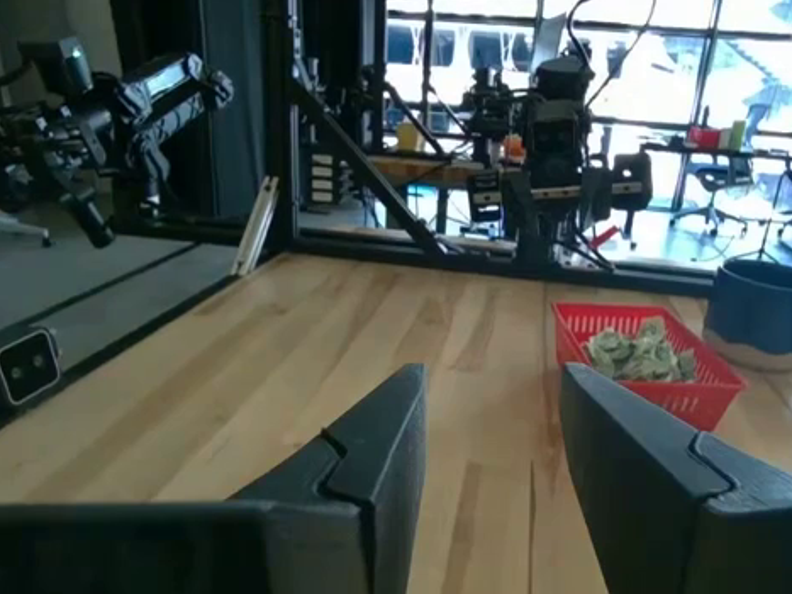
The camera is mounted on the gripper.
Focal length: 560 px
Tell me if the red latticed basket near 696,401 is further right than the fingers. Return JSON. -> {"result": true}
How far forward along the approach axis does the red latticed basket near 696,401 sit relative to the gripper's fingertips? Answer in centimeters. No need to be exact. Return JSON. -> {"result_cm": 24}
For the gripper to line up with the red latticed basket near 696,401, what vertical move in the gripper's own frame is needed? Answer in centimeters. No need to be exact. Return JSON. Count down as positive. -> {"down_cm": 14}
